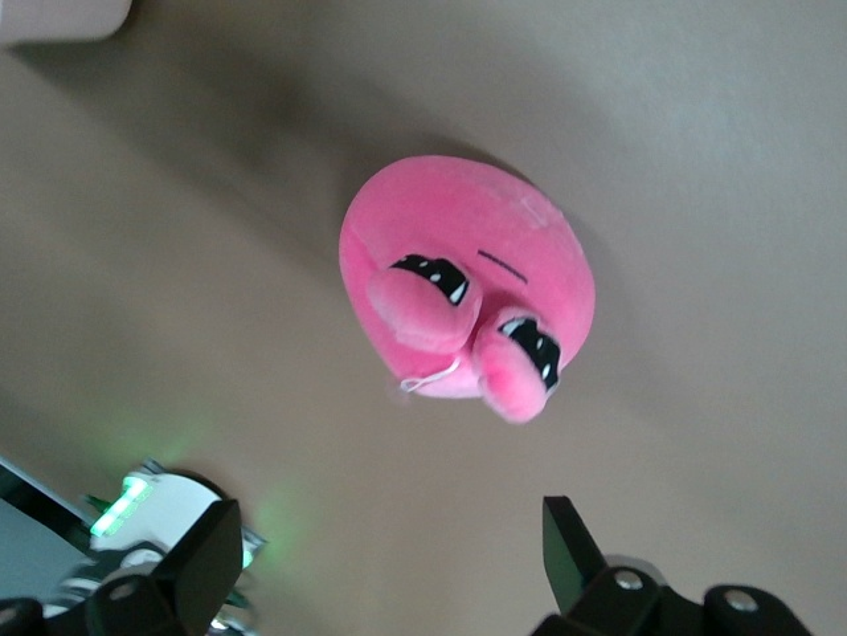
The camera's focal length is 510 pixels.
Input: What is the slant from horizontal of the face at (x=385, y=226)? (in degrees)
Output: 50 degrees.
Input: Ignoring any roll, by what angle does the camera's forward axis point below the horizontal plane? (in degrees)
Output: 60 degrees.
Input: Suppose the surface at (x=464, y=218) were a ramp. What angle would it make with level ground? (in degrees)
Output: 52 degrees.
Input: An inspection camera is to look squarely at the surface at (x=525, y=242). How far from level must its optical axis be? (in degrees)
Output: 33 degrees.
